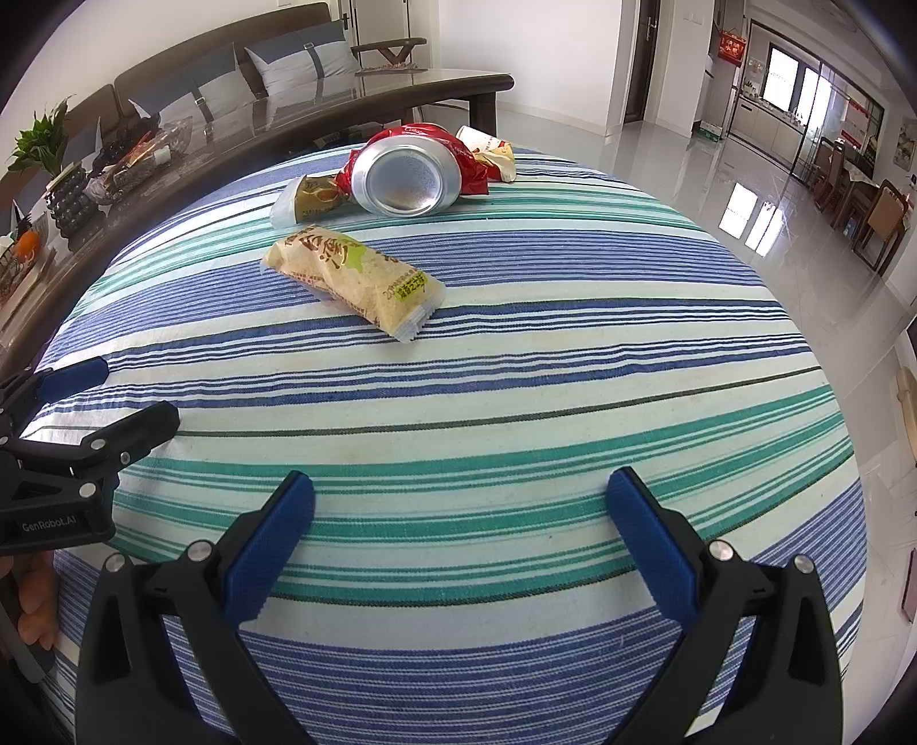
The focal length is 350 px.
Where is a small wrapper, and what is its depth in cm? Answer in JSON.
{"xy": [396, 295], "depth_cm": 13.5}
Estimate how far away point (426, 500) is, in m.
0.109
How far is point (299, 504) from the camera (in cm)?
9.6
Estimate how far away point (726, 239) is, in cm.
113.1
